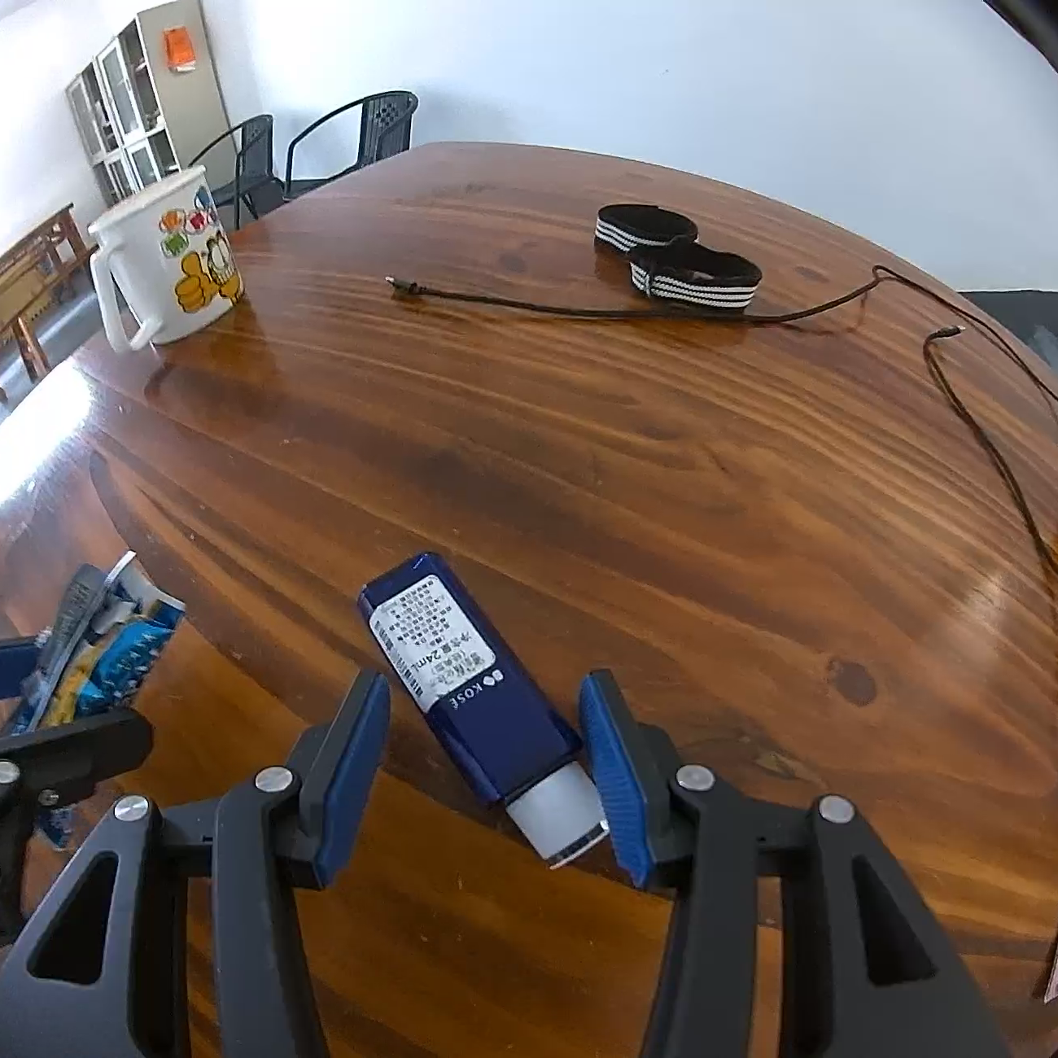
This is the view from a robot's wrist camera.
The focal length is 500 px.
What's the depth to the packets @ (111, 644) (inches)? About 4.1 inches.
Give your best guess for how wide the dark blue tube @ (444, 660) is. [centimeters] About 2.7 centimeters.
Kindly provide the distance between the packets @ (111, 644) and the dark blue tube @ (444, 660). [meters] About 0.090 meters.
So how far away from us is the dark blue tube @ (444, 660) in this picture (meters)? About 0.120 meters.
